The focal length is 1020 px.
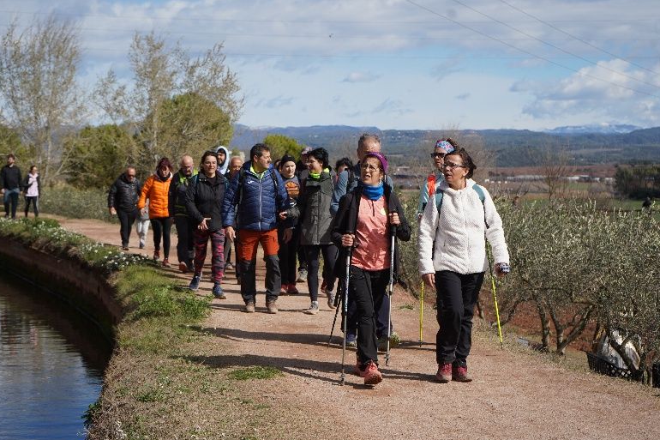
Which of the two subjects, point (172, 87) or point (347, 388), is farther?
point (172, 87)

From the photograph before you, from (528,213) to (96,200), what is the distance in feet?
82.9

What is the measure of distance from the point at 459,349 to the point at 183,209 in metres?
8.23

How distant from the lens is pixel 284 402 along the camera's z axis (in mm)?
8448

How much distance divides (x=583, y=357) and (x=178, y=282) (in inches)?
294

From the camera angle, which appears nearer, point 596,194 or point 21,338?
point 21,338

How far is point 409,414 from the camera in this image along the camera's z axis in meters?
8.16

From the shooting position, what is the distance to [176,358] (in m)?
10.5

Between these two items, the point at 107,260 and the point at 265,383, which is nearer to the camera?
the point at 265,383

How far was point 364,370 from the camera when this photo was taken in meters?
9.14

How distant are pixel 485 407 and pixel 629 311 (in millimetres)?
6294

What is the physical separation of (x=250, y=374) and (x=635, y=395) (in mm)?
3484

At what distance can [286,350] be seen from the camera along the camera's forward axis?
35.2 ft

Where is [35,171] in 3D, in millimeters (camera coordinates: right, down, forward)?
(-9430, -1537, 32579)

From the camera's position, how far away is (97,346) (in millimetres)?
17361

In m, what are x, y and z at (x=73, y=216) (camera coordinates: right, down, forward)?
(-9.66, -0.13, 38.31)

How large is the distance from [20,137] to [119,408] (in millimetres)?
38688

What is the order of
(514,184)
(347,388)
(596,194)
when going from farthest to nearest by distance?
(596,194) > (514,184) > (347,388)

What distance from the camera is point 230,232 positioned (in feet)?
40.8

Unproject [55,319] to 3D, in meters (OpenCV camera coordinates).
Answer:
(-5.42, 1.96, 20.09)

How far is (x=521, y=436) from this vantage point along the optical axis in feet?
24.8

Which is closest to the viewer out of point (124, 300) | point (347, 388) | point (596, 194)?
point (347, 388)

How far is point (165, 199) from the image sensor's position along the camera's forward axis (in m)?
18.5
